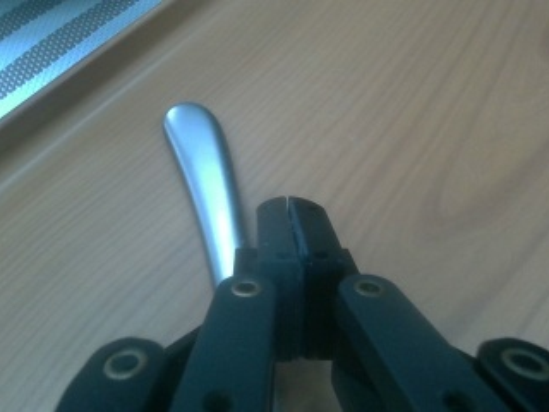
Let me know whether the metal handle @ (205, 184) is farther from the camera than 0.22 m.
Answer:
no
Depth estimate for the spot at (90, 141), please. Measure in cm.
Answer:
11.9 cm
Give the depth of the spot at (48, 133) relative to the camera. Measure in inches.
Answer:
4.6 in
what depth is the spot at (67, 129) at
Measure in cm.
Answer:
11.9 cm
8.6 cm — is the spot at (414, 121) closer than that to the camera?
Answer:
no
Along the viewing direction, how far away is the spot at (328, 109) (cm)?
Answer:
13.6 cm
